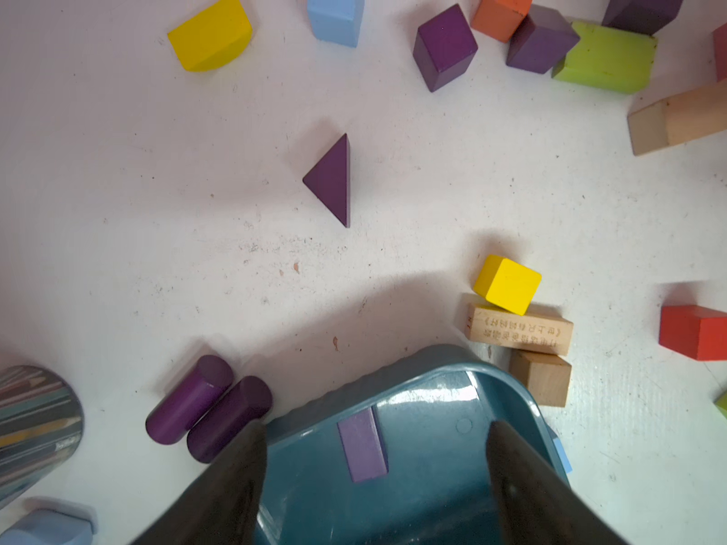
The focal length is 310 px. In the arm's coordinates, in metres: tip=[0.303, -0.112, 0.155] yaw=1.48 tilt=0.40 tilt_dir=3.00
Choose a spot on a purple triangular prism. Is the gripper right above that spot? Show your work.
Purple triangular prism: at (327, 180)
Going straight down, the gripper lands at: (372, 323)
Gap right in the picture ≈ -0.030 m
Gap up in the picture ≈ 0.097 m
Picture right, in the arm's axes = (cos(yaw), sin(yaw)) = (cos(1.48), sin(1.48)) = (0.091, 0.996)
Picture up, in the arm's axes = (-sin(yaw), cos(yaw)) = (-0.996, 0.091)
Move = gap right · picture right + gap up · picture up = -0.030 · (0.091, 0.996) + 0.097 · (-0.996, 0.091) = (-0.099, -0.021) m
Target = tip + move = (0.303, -0.112) + (-0.099, -0.021) = (0.204, -0.133) m
Distance to move = √((-0.099)² + (-0.021)²) = 0.101 m
Lined up (within 0.02 m)? 0.101 ≥ 0.02, so no
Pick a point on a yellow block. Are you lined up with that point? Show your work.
Yellow block: at (506, 284)
Going straight down, the gripper lands at: (372, 323)
Gap right in the picture ≈ 0.090 m
Gap up in the picture ≈ 0.031 m
Picture right, in the arm's axes = (cos(yaw), sin(yaw)) = (cos(1.48), sin(1.48)) = (0.091, 0.996)
Picture up, in the arm's axes = (-sin(yaw), cos(yaw)) = (-0.996, 0.091)
Move = gap right · picture right + gap up · picture up = 0.090 · (0.091, 0.996) + 0.031 · (-0.996, 0.091) = (-0.023, 0.092) m
Target = tip + move = (0.303, -0.112) + (-0.023, 0.092) = (0.280, -0.020) m
Distance to move = √((-0.023)² + 0.092²) = 0.095 m
Lined up (within 0.02 m)? 0.095 ≥ 0.02, so no
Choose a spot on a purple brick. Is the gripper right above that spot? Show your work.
Purple brick: at (545, 37)
Going straight down, the gripper lands at: (372, 323)
Gap right in the picture ≈ 0.106 m
Gap up in the picture ≈ 0.175 m
Picture right, in the arm's axes = (cos(yaw), sin(yaw)) = (cos(1.48), sin(1.48)) = (0.091, 0.996)
Picture up, in the arm's axes = (-sin(yaw), cos(yaw)) = (-0.996, 0.091)
Move = gap right · picture right + gap up · picture up = 0.106 · (0.091, 0.996) + 0.175 · (-0.996, 0.091) = (-0.165, 0.122) m
Target = tip + move = (0.303, -0.112) + (-0.165, 0.122) = (0.138, 0.010) m
Distance to move = √((-0.165)² + 0.122²) = 0.205 m
Lined up (within 0.02 m)? 0.205 ≥ 0.02, so no
